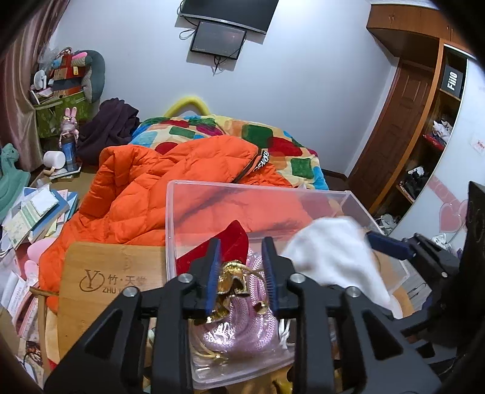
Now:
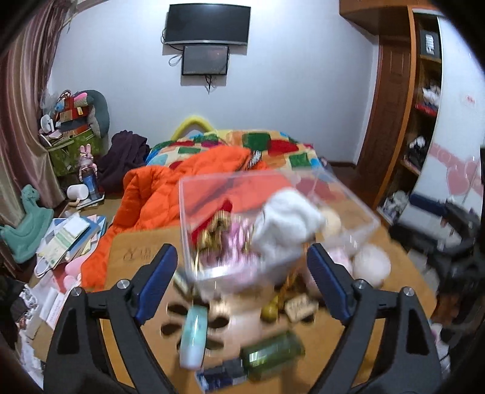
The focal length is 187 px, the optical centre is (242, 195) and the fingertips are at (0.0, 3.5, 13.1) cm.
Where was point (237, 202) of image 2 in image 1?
[240, 216]
